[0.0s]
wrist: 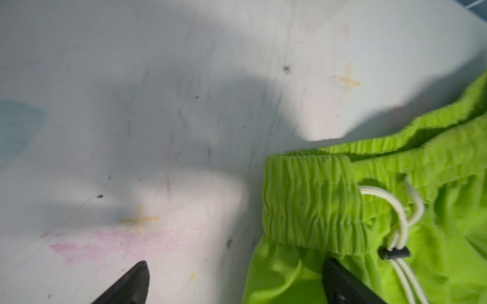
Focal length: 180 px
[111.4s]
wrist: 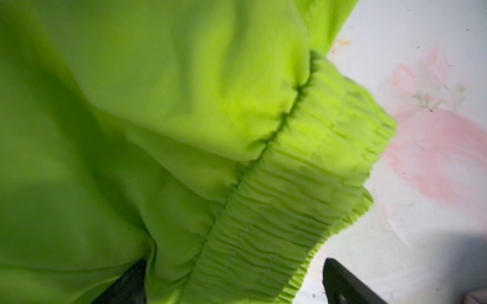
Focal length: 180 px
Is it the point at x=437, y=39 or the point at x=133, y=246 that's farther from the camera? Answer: the point at x=437, y=39
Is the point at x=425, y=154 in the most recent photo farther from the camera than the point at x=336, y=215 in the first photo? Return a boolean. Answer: true
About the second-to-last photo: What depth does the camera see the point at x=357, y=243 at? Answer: 94 millimetres
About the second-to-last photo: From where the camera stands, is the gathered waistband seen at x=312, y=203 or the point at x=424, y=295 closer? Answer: the gathered waistband seen at x=312, y=203
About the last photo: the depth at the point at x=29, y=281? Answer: 77 millimetres
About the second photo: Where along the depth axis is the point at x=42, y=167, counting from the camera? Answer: 82 millimetres
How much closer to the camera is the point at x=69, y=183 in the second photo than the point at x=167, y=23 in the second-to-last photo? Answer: 33 millimetres
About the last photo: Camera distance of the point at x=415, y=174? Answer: 155 millimetres
